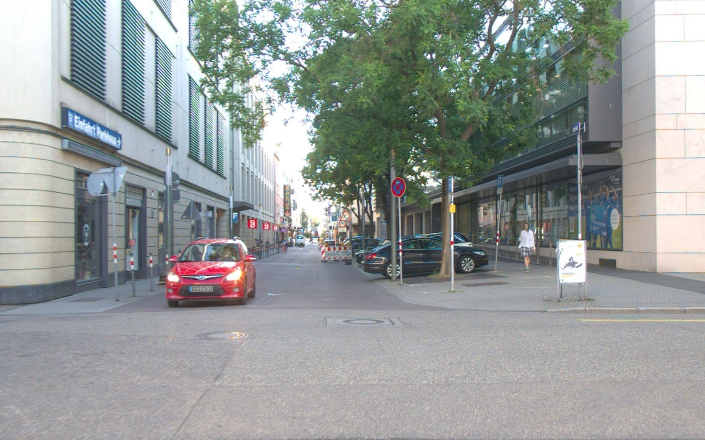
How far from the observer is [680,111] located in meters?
21.1

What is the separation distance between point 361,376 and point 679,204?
17.1m

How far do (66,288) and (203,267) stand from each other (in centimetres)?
524

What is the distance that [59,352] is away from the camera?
29.0 ft

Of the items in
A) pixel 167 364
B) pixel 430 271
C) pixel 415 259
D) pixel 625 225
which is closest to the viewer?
pixel 167 364

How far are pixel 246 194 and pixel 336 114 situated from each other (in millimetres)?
42805

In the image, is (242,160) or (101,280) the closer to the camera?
(101,280)

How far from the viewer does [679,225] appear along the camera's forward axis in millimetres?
21045

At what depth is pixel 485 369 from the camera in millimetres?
7459

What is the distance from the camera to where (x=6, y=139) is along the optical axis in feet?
54.5

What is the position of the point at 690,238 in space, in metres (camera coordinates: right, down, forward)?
(10.38, 0.53, 21.03)

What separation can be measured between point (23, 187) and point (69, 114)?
257 cm

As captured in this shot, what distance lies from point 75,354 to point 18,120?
10121 millimetres

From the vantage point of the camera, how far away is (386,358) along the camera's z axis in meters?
8.06

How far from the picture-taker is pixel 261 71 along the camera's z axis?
19.9 m

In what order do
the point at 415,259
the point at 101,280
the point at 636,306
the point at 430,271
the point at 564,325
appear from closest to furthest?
1. the point at 564,325
2. the point at 636,306
3. the point at 101,280
4. the point at 415,259
5. the point at 430,271

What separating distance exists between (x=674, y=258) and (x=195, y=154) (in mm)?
25670

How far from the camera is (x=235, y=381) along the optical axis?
7.11 metres

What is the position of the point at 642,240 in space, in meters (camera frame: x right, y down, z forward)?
(9.35, 0.62, 22.09)

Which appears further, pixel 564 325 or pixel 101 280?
pixel 101 280

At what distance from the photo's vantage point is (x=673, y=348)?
28.2ft

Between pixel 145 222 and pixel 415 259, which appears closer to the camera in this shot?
pixel 415 259

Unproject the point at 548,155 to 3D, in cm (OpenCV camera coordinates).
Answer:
(797, -250, 2791)
